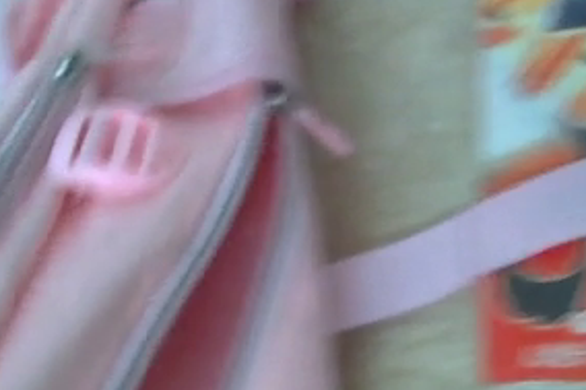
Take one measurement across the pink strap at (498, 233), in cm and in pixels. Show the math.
Physical size ~ 2.6 cm
Edges: (484, 198), (510, 264)
Size in pixels = sqrt((510 - 484)**2 + (264 - 198)**2) = 71 px
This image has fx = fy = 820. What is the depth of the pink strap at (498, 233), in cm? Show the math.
Depth = focal length * physical size / size in pixels = 820 * 2.6 / 71 = 30.0 cm
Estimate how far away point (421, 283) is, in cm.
30.1
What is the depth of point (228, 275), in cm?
27.4
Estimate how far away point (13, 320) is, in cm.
28.9
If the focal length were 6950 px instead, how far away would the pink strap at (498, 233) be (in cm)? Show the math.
Depth = focal length * physical size / size in pixels = 6950 * 2.6 / 71 = 254.5 cm
